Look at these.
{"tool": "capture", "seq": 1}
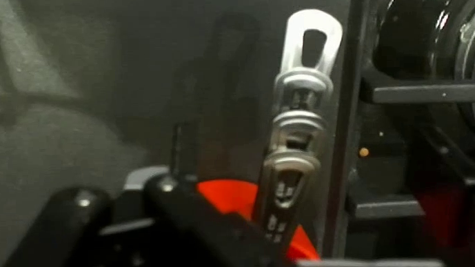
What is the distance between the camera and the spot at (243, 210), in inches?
It's 9.0 inches away.

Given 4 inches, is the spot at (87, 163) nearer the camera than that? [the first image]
No

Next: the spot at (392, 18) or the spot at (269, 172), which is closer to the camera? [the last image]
The spot at (269, 172) is in front.

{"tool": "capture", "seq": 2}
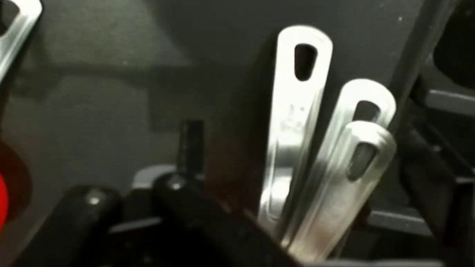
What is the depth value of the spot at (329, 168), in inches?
It's about 7.1 inches away.

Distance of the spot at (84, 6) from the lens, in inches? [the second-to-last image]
Maybe 7.8 inches.

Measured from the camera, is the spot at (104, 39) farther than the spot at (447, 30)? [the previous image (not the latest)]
No

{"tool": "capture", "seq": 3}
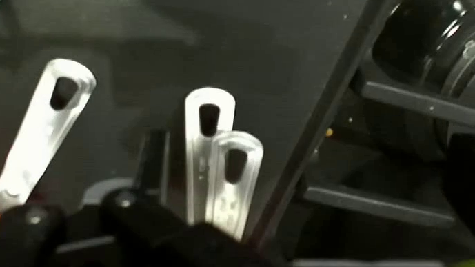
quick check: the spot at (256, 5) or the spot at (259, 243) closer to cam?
Closer: the spot at (256, 5)

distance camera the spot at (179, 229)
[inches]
It's 3.9 inches away.

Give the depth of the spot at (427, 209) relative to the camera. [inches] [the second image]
It's about 6.1 inches away.

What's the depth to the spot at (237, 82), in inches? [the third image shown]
Roughly 8.4 inches.

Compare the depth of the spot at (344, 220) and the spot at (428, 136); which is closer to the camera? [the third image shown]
The spot at (428, 136) sits closer.

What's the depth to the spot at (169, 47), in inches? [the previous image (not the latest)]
I'd estimate 7.4 inches.

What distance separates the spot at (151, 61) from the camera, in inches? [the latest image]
Depth: 8.1 inches.

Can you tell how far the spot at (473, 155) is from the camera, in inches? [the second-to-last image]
Estimated at 11.2 inches.

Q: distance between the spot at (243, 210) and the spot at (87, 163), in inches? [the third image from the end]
My estimate is 2.9 inches.

